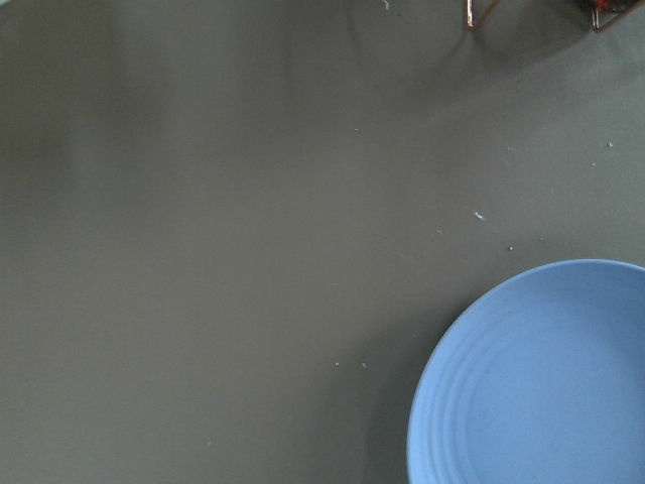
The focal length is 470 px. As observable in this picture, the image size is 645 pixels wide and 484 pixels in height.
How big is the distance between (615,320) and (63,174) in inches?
14.92

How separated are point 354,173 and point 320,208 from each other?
3.2cm

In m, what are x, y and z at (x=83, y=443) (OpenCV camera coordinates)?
(-0.155, 0.128, 0.302)

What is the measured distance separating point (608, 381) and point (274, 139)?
10.98 inches

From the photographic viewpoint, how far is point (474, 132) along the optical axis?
318 millimetres

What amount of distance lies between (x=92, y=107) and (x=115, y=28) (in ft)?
0.179

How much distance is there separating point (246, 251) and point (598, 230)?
24.1cm

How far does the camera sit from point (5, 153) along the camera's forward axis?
304mm

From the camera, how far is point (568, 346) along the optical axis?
31.8 centimetres

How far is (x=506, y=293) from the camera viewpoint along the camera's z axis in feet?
0.976

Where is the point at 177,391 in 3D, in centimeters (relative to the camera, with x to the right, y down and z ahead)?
(-9.5, 9.6, 30.6)

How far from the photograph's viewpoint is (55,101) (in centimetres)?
30.7

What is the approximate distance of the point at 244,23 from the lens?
0.314 metres

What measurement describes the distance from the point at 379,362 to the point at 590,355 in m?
0.144

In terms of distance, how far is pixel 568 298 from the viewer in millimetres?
311

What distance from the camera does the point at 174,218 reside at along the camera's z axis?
0.308 meters

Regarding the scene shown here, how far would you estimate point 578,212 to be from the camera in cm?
32.2

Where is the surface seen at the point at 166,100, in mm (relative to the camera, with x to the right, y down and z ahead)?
(-103, -95, 310)
